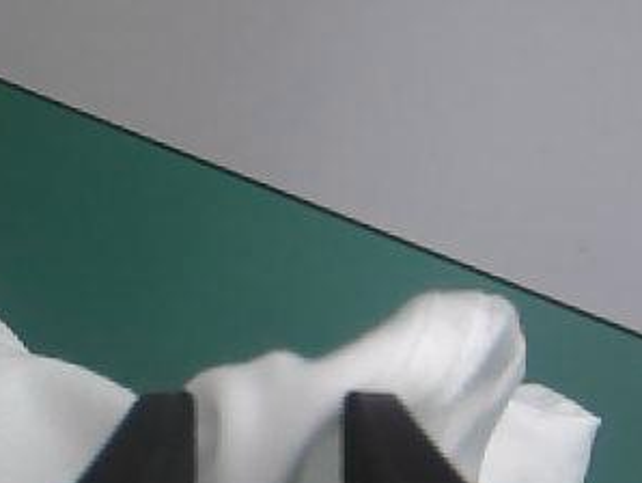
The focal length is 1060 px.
<question>How far would I have to move to get from the spot at (46, 76) to the spot at (440, 39) in a straight line?
A) 36.9 cm B) 173.0 cm C) 17.1 cm D) 79.9 cm</question>
<answer>C)</answer>
<question>The spot at (326, 169) and the spot at (300, 102): distance?
A) 1.8 cm B) 0.9 cm C) 3.5 cm D) 0.5 cm</question>
<answer>C)</answer>
<question>How far does the spot at (537, 175) sit from the spot at (130, 5)?
A) 9.5 cm B) 18.7 cm</question>
<answer>B)</answer>
<question>Could you estimate how far the spot at (440, 39) is from the camera?
A) 46.7 cm B) 20.9 cm C) 31.2 cm</question>
<answer>A)</answer>
